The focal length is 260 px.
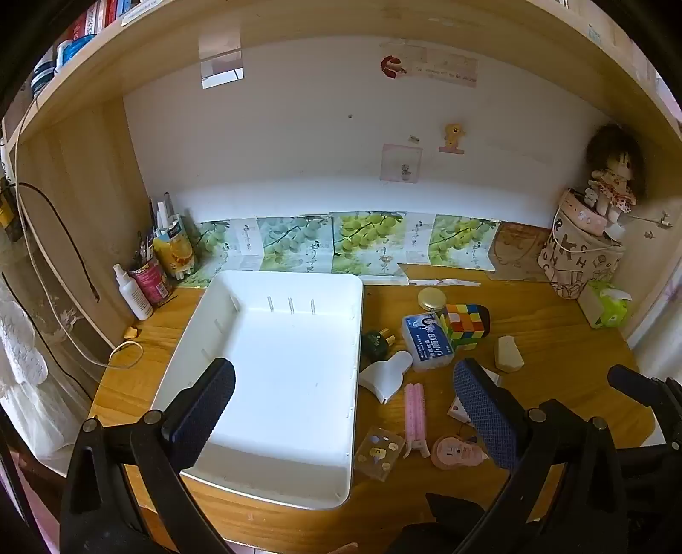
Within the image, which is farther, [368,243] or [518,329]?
[368,243]

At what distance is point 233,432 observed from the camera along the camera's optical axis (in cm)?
29.5

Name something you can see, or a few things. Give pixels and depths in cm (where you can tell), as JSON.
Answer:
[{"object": "blue-labelled box", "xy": [429, 341], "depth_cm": 36.3}, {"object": "empty white tray", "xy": [213, 324], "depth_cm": 39.6}, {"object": "dark plug", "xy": [377, 341], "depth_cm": 36.2}, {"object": "cream block", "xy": [508, 354], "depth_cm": 34.8}, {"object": "colour cube", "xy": [463, 326], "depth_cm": 35.5}, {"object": "clear small case", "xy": [380, 452]}]

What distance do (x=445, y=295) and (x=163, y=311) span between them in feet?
1.884

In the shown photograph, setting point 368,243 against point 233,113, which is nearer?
point 233,113

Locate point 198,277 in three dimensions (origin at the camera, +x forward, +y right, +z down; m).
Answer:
(0.529, -0.322, -0.017)

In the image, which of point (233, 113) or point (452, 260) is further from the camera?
point (452, 260)

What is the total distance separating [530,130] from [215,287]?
0.656 m

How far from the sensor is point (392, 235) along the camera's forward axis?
0.537 meters

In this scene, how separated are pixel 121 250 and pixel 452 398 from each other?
648mm

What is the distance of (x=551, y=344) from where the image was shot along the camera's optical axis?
0.372m

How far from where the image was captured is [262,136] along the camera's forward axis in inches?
15.66

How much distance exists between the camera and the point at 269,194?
47.8 centimetres

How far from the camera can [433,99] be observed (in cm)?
34.2

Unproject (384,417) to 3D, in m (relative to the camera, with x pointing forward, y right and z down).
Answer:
(0.316, 0.057, 0.176)

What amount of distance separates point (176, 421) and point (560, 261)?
677 mm

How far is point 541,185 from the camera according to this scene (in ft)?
1.371

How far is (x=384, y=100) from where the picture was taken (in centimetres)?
35.2
